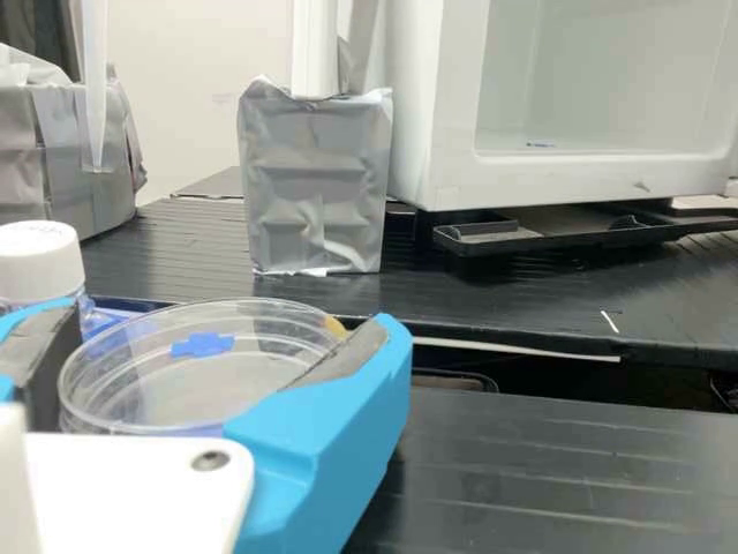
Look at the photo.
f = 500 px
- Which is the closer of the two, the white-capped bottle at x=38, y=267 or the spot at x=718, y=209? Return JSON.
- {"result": "white-capped bottle at x=38, y=267"}
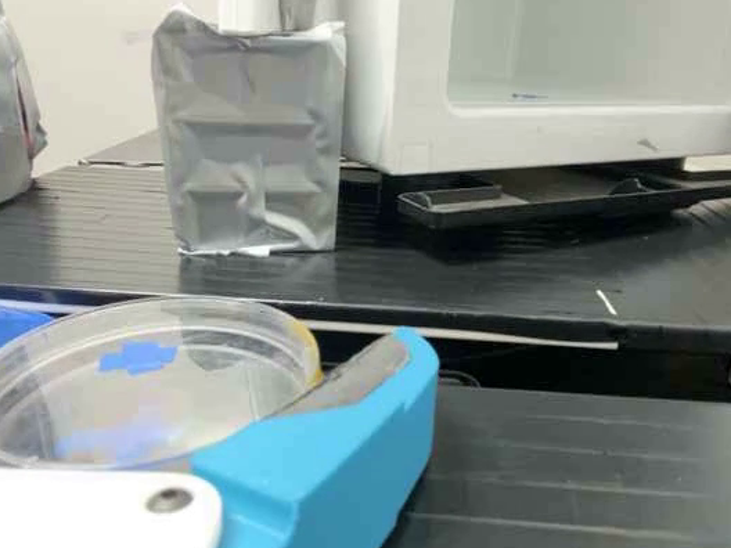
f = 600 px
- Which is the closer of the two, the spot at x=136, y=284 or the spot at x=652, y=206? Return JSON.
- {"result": "spot at x=136, y=284"}
